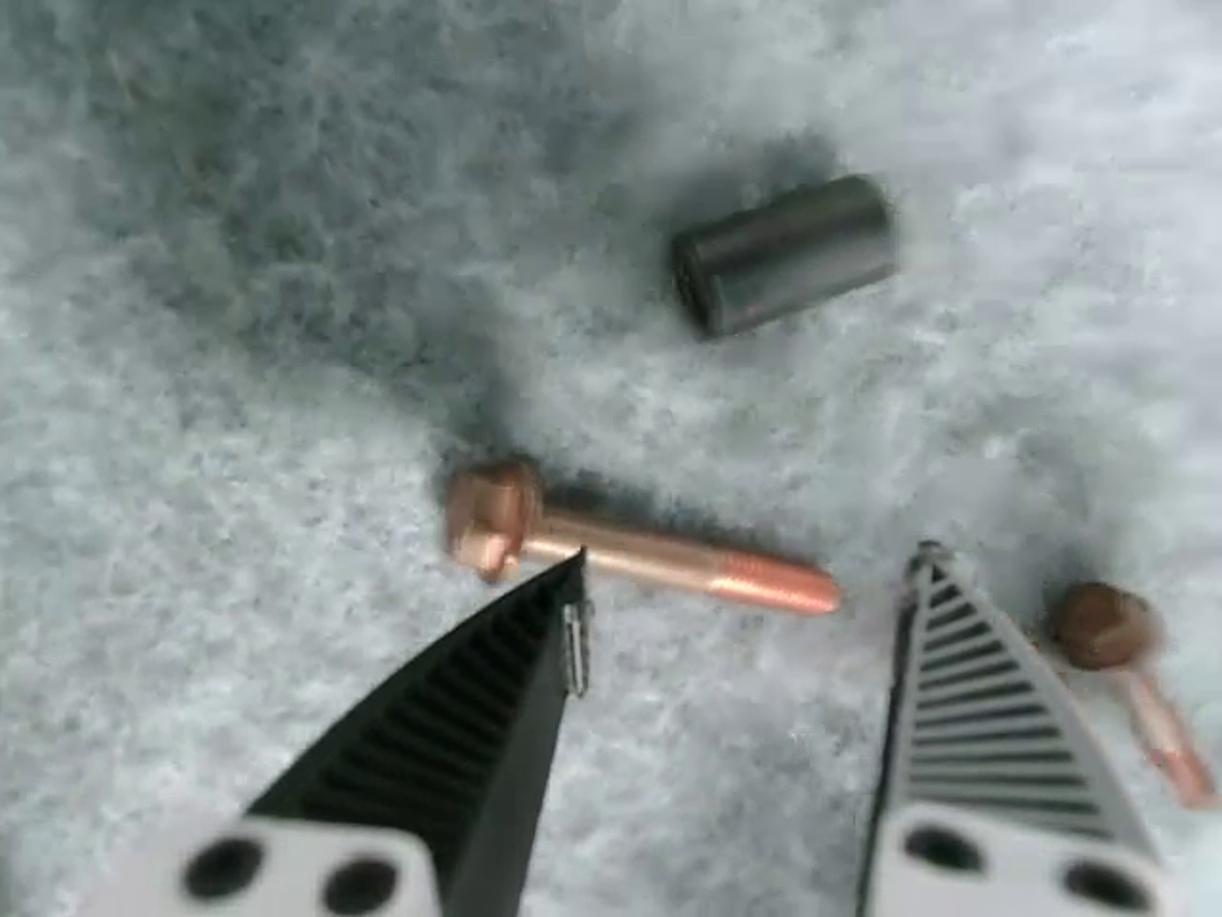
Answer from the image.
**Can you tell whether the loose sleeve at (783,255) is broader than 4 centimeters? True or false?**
False

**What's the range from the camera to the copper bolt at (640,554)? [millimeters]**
146 millimeters

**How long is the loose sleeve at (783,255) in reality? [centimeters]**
3.6 centimeters

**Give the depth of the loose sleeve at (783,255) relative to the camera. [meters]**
0.135 meters

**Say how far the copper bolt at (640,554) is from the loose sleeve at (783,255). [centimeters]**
5.4 centimeters

